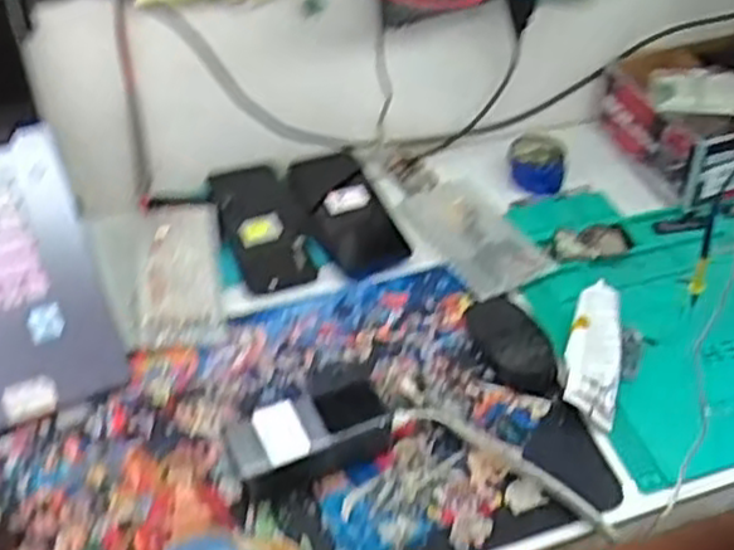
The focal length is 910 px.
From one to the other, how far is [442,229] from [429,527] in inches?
13.20

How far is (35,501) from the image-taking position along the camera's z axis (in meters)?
0.727

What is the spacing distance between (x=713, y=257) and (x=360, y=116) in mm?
401

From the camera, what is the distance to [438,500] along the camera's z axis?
29.25 inches

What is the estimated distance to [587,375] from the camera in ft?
2.641

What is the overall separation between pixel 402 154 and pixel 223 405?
370 mm

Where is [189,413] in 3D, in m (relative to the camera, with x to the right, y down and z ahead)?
(-0.152, 0.119, 0.792)

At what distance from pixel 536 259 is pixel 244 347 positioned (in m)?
0.305

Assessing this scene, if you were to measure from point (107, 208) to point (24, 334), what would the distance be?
0.181 m

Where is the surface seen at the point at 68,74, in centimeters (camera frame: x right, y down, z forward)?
(-25.9, -17.4, 80.9)

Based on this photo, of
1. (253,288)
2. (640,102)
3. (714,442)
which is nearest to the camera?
(714,442)

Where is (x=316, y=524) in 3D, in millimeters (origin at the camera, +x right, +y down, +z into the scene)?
(-40, 197, 725)

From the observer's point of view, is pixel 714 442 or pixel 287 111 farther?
pixel 287 111

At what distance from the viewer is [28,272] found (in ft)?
2.547

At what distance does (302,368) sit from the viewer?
828 mm

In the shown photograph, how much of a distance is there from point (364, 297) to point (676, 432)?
317mm

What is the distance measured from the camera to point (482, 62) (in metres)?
0.975

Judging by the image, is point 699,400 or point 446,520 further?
point 699,400

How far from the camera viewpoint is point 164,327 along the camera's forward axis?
82.9 centimetres

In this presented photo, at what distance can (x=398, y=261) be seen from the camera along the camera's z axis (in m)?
0.909

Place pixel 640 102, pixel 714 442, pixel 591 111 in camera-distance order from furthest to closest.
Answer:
pixel 591 111
pixel 640 102
pixel 714 442

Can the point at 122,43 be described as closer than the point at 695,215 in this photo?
Yes

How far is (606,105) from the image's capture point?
105.9 cm
